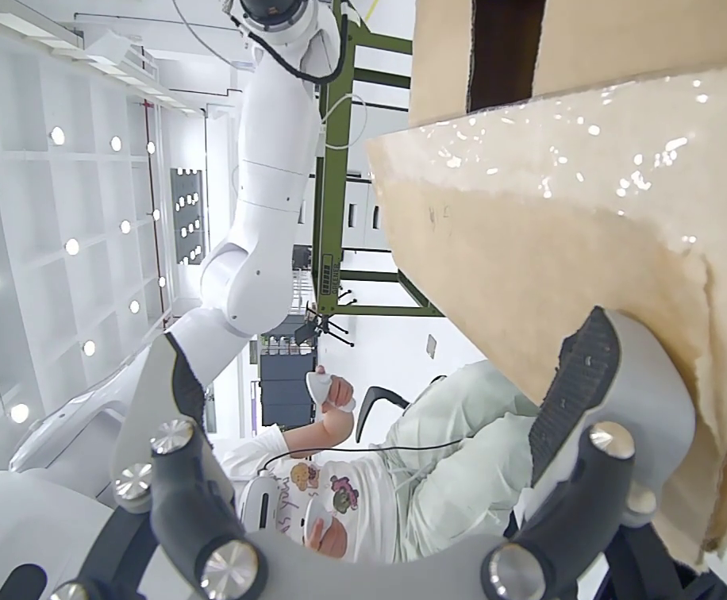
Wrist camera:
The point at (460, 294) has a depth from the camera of 17.6 cm.
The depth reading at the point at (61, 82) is 497.4 cm.
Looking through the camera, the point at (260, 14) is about 35.5 cm away.
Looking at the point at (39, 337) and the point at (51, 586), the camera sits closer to the point at (51, 586).
